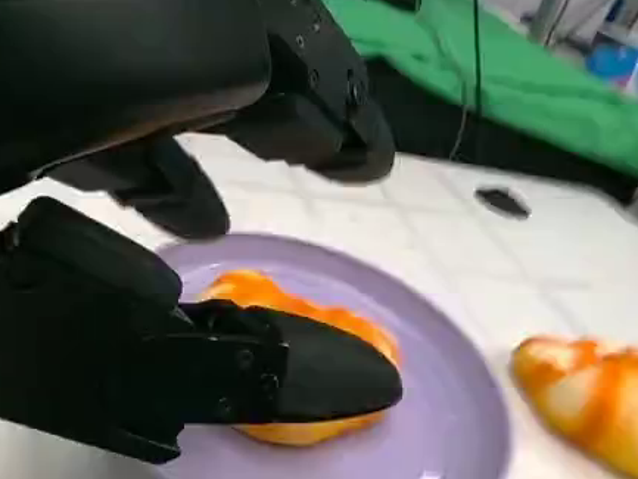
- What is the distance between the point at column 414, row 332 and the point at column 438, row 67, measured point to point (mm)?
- 368 millimetres
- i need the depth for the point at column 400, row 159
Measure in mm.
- 622 millimetres
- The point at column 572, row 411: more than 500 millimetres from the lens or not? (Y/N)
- N
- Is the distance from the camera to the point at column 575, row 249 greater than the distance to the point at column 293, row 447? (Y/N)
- Y
